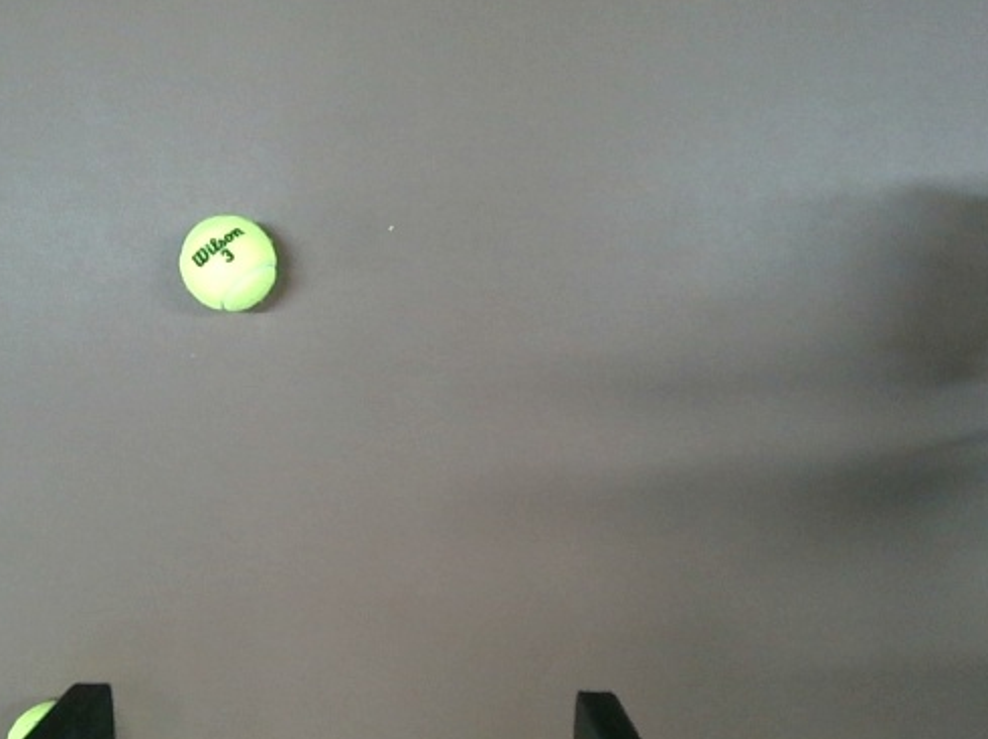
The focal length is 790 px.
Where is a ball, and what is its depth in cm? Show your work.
Pixel: (229, 253)
Edge pixels: (180, 263), (275, 263)
Size in pixels = 275 - 180 = 95 px
Physical size ≈ 6.7 cm
Depth = focal length × physical size / size in pixels = 790 × 6.7 / 95 = 55.7 cm
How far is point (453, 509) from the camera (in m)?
0.64
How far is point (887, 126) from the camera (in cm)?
58.9
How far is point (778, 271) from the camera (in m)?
0.61
